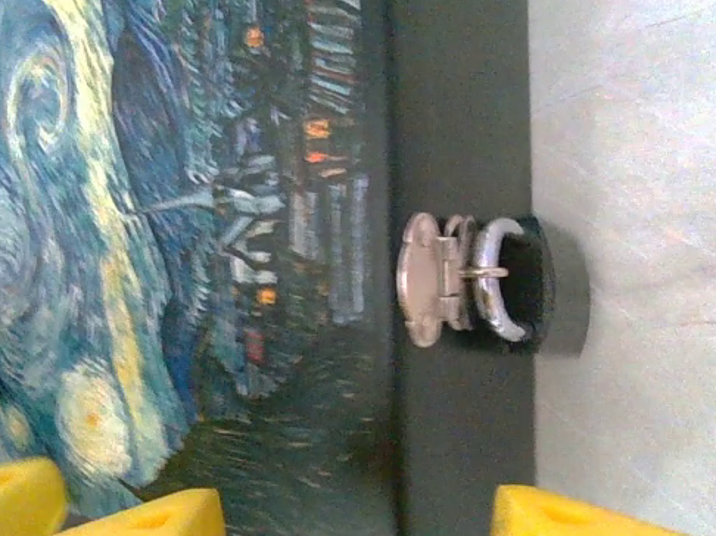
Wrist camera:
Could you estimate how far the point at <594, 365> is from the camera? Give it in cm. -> roughly 15.7 centimeters
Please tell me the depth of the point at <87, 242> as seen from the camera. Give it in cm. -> roughly 13.9 centimeters
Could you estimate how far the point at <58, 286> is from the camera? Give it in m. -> roughly 0.148 meters
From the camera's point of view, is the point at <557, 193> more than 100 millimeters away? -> yes
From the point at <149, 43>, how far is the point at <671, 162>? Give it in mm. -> roughly 126 millimeters
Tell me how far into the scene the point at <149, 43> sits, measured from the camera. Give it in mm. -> roughly 125 millimeters
